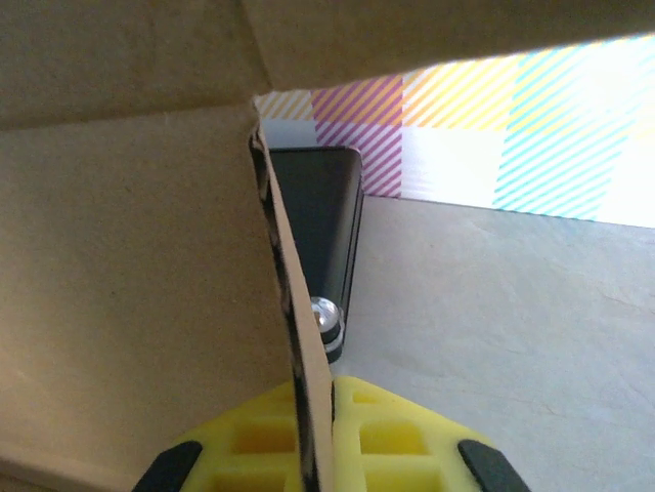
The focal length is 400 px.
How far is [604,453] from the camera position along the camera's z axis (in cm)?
21.9

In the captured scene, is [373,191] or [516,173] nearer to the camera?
[516,173]

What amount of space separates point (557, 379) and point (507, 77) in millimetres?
222

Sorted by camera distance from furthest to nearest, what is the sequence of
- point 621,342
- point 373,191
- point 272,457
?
point 373,191 → point 621,342 → point 272,457

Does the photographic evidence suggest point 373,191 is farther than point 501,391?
Yes

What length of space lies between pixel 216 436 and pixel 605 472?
0.786ft

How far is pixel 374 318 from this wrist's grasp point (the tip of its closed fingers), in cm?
21.6

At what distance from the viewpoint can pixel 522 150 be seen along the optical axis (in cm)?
34.0

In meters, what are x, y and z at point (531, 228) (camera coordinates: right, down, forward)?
(0.187, -0.017, 0.358)

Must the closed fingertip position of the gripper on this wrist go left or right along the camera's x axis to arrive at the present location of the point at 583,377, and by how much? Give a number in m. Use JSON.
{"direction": "right", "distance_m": 0.163}

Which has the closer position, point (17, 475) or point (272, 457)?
point (272, 457)

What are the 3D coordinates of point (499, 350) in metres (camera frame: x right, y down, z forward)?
(0.121, 0.070, 0.272)

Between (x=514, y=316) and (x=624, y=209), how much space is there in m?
0.153

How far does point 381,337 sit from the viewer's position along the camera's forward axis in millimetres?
292

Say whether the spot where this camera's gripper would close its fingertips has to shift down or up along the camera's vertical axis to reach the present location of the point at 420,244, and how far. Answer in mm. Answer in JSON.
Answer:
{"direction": "up", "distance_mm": 38}

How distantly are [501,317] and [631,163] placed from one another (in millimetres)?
166

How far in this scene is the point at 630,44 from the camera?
0.884ft

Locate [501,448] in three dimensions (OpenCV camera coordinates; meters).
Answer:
(0.102, 0.114, 0.227)

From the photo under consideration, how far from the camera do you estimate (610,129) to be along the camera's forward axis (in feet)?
1.004

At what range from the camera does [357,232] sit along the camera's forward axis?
369mm

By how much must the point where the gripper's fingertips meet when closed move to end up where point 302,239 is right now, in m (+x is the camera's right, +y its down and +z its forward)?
(-0.016, -0.041, 0.189)

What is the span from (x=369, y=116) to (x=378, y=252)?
126 mm

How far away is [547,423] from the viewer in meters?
0.233

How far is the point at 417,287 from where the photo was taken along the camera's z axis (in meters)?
0.323

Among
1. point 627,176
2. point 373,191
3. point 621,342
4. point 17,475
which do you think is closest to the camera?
point 17,475

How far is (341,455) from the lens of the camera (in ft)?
0.200
